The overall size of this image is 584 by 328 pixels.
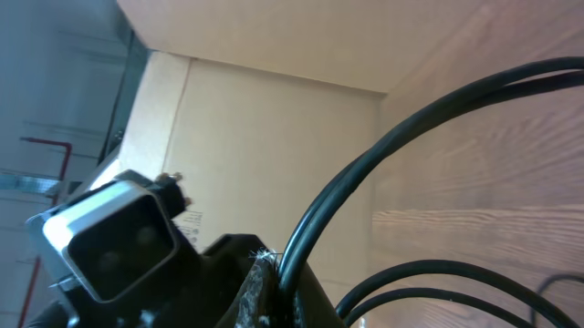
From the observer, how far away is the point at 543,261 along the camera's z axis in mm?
357

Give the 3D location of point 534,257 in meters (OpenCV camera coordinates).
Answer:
(0.308, 0.120, 0.369)

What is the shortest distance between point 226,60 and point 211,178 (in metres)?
0.364

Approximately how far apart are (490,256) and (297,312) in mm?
490

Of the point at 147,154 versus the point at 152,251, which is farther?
the point at 147,154

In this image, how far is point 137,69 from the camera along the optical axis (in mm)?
3543

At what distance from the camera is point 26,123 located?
9.550ft

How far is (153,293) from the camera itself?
154mm

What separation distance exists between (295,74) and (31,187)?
3.367 meters

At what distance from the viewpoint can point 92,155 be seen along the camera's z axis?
3.319m

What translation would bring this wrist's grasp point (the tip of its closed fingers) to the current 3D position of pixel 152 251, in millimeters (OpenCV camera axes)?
(-69, 10, 53)

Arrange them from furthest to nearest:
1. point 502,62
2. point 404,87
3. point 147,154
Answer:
point 147,154
point 404,87
point 502,62

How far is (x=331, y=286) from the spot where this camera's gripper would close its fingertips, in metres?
0.870

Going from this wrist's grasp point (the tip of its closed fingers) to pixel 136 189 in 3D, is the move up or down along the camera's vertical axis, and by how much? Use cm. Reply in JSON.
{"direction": "up", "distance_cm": 2.2}

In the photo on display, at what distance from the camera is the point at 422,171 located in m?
0.669

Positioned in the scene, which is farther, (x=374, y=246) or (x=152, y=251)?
(x=374, y=246)

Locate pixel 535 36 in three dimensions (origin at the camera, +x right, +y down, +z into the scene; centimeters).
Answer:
(34.9, -17.9, 41.7)

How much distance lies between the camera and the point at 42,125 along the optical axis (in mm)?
3031

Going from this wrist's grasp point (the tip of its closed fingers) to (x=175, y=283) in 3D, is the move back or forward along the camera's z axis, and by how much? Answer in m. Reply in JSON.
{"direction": "forward", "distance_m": 0.063}

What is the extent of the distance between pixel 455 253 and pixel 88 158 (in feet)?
12.403

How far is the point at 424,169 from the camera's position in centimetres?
66.1

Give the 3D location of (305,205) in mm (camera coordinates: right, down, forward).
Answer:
(49, 136, 937)

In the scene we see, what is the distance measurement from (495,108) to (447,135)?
0.125 meters

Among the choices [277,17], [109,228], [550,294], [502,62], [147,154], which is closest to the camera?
[109,228]

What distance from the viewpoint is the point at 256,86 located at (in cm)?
100.3

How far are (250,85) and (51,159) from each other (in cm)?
319.2

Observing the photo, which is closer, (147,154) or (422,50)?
(422,50)
